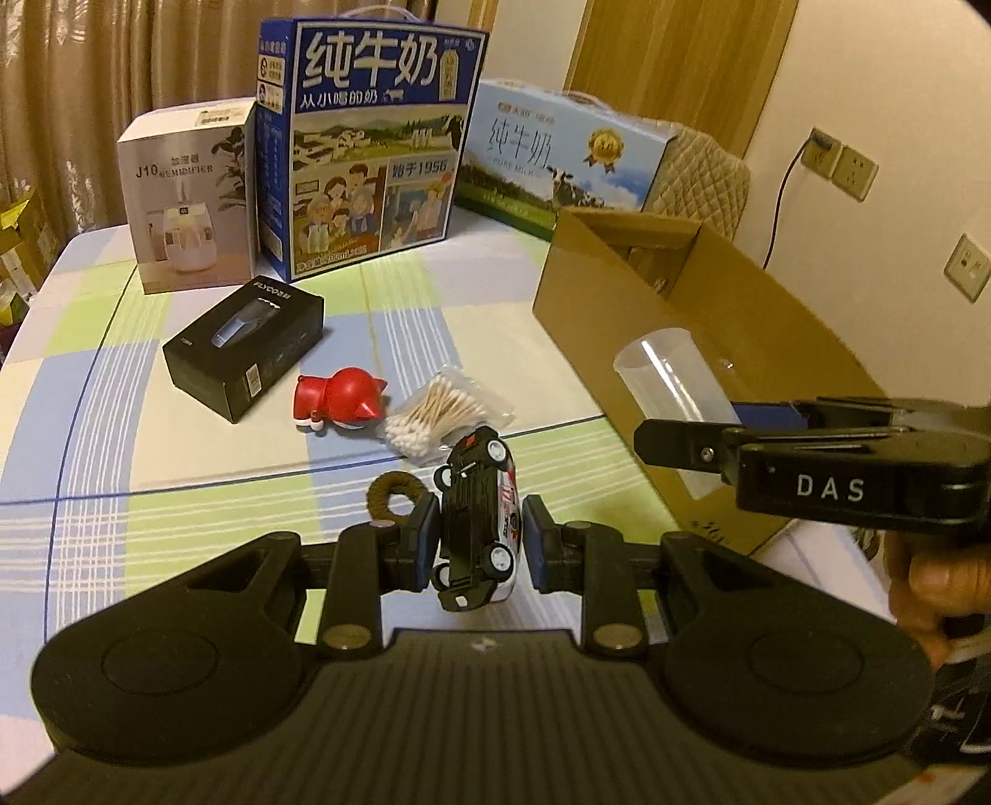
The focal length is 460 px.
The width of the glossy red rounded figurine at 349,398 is 4.1 cm.
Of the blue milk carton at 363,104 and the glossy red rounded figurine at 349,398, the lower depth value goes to the glossy red rounded figurine.
